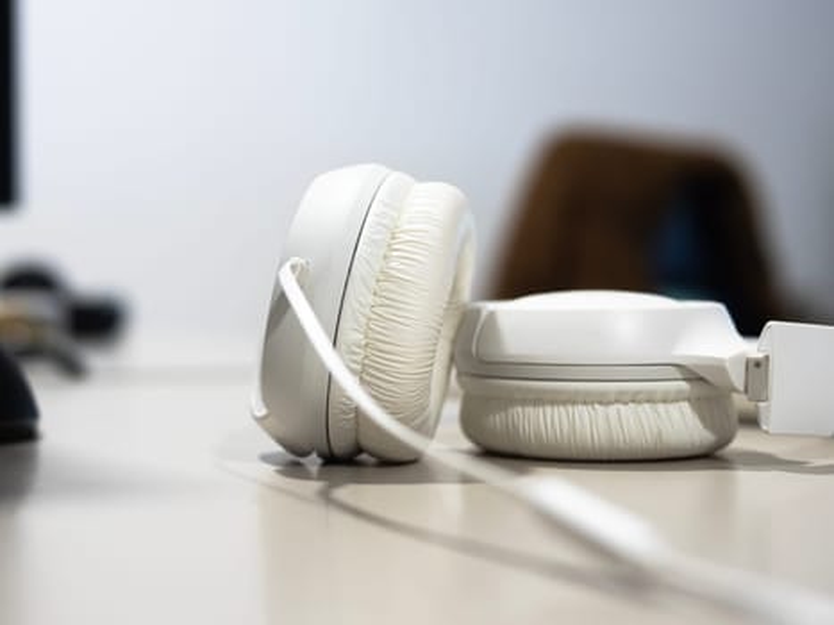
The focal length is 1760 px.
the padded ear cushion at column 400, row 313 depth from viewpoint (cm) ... 44.4
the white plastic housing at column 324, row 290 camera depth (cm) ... 44.5
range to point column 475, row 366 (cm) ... 48.2
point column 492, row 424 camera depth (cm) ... 48.0
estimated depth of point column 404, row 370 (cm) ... 44.6
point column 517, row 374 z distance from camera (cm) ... 47.2
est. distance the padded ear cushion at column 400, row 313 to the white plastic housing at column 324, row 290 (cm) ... 2.0
